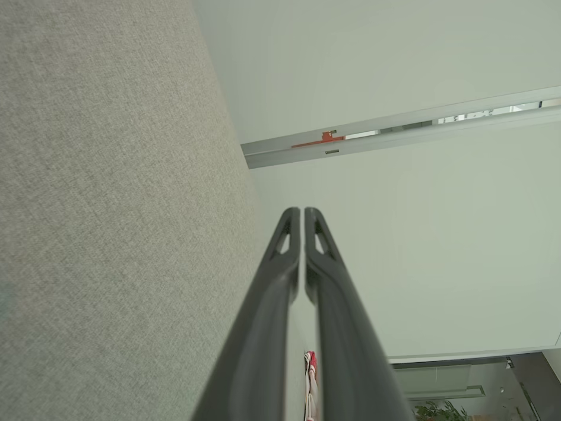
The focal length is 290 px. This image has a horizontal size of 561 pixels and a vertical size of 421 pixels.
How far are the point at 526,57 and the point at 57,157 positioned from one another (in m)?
0.825

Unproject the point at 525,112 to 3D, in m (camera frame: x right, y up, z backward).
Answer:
(0.573, 0.229, -0.629)

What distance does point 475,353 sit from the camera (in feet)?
3.616

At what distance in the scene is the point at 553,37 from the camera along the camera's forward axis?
0.541 metres

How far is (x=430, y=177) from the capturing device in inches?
29.32

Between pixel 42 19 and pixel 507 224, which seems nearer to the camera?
pixel 42 19

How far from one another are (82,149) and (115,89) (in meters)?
0.057

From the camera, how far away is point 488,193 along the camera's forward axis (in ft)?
2.452

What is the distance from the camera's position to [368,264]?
3.043ft

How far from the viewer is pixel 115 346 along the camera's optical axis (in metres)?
0.179

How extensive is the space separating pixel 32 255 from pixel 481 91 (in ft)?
2.626

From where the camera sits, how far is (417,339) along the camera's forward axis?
1105 millimetres

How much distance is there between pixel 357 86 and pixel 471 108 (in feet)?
0.887

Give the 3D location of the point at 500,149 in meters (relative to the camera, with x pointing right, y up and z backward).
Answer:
(0.547, 0.152, -0.681)

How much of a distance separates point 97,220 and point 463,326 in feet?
4.066

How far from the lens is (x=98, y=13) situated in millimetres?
195

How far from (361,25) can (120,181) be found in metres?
0.603

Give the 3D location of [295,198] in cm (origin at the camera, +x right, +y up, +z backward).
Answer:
(4.6, 3.6, -83.3)

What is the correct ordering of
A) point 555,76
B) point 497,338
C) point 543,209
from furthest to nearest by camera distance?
1. point 497,338
2. point 543,209
3. point 555,76

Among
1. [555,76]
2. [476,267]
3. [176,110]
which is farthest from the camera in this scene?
[476,267]

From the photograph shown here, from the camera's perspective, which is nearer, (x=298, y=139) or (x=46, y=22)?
(x=46, y=22)

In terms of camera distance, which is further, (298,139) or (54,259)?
(298,139)

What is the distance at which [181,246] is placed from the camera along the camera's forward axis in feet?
0.817
